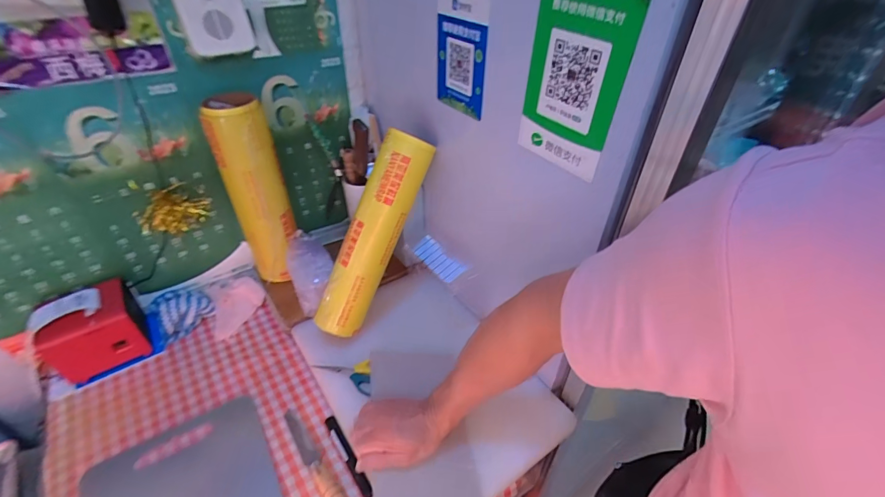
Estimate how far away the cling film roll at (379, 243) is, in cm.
69.4
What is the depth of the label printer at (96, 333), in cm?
70.7
